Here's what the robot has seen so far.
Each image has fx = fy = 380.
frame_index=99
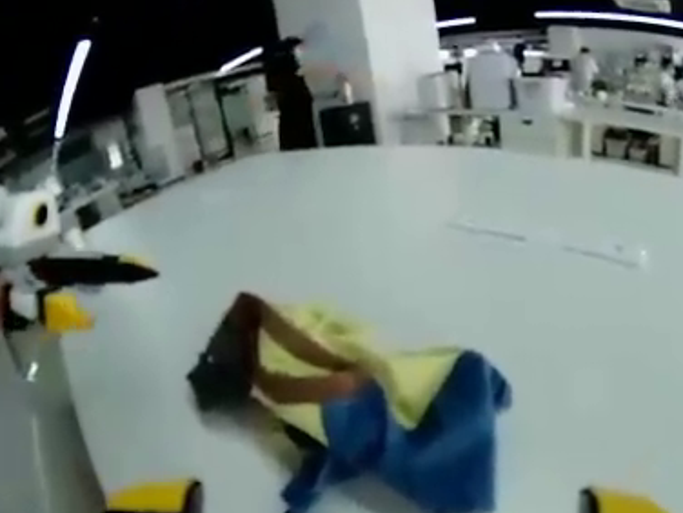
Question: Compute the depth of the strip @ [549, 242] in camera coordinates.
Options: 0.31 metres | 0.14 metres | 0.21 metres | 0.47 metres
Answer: 0.47 metres

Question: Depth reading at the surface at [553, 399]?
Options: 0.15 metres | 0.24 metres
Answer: 0.24 metres

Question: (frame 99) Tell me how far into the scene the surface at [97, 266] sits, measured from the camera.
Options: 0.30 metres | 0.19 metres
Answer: 0.30 metres

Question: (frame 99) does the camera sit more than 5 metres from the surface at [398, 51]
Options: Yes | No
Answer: No

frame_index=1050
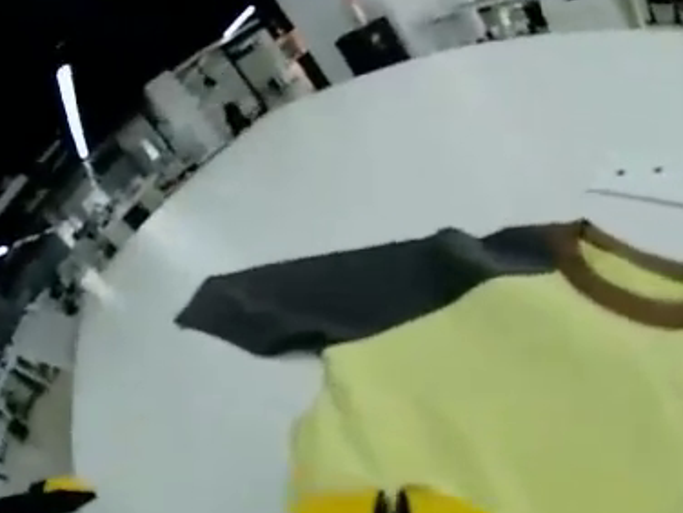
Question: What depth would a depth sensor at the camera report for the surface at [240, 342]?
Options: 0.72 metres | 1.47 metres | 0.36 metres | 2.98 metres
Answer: 0.36 metres

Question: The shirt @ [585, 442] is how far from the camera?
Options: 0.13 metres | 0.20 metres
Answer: 0.13 metres

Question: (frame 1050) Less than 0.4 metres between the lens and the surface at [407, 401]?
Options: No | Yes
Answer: Yes

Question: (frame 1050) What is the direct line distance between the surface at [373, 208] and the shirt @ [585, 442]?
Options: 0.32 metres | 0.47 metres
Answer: 0.32 metres

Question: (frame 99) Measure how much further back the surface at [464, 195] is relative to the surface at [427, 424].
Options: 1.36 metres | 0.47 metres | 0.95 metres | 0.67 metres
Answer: 0.47 metres

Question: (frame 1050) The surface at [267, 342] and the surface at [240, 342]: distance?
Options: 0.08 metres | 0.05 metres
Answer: 0.05 metres

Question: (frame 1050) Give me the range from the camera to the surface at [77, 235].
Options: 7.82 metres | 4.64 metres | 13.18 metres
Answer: 4.64 metres

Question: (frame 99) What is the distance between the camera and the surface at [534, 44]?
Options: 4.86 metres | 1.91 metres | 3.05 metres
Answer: 4.86 metres

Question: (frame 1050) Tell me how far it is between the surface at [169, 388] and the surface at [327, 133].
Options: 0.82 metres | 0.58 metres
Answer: 0.58 metres

